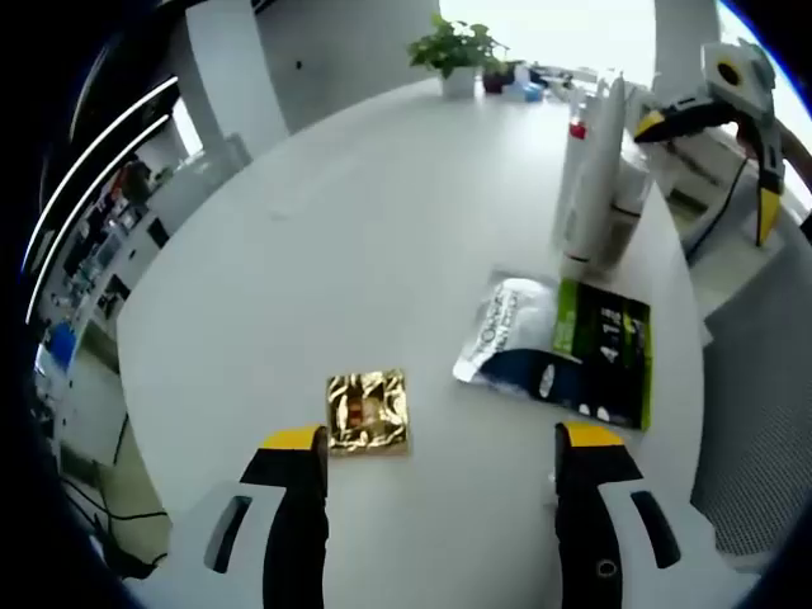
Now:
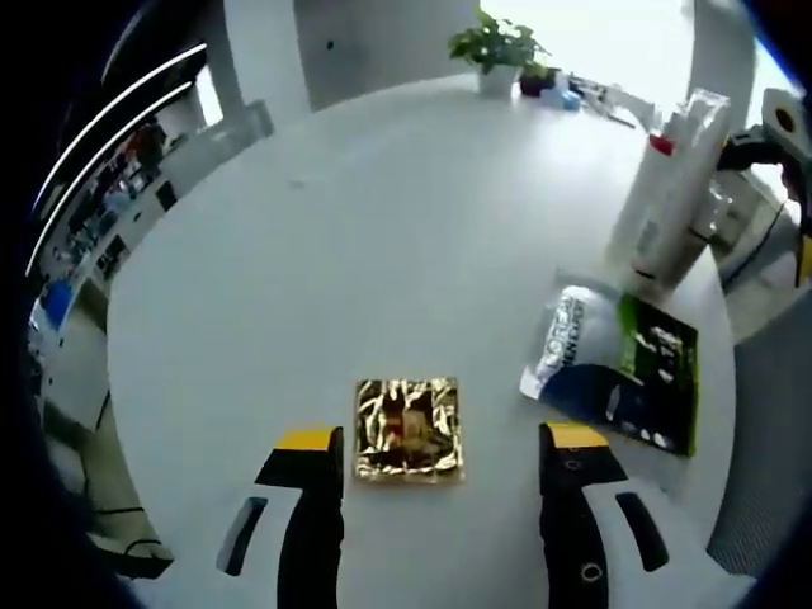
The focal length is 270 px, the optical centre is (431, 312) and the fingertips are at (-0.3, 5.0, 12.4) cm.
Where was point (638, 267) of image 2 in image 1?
[571, 252]
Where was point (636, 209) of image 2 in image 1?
[563, 198]
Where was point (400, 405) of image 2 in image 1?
[360, 394]
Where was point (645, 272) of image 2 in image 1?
[578, 256]
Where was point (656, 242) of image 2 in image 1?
[578, 228]
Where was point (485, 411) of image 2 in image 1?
[428, 394]
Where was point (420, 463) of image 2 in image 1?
[376, 439]
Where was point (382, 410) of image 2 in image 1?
[347, 399]
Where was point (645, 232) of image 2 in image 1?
[569, 219]
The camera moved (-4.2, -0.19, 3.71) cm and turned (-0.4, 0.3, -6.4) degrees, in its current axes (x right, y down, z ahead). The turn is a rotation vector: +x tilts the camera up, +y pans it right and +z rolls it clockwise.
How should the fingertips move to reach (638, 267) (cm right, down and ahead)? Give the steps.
Match in image 1: (571, 252)
Lens distortion: too large to triangulate
Depth: about 16.0 cm
Right of the camera: about 16.0 cm
Down from the camera: about -3.5 cm
Offset = (right, down, depth) - fingertips = (16.0, -3.5, 16.0) - (-0.3, 5.0, 12.4) = (16.3, -8.5, 3.6) cm
If I closed now, would that point be between the fingertips? no
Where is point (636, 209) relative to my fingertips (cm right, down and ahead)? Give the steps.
Match in image 1: (563, 198)
Lens distortion: too large to triangulate
Depth: about 16.8 cm
Right of the camera: about 17.5 cm
Down from the camera: about -8.7 cm
Offset = (right, down, depth) - fingertips = (17.5, -8.7, 16.8) - (-0.3, 5.0, 12.4) = (17.8, -13.7, 4.4) cm
If I closed now, would that point be between the fingertips? no
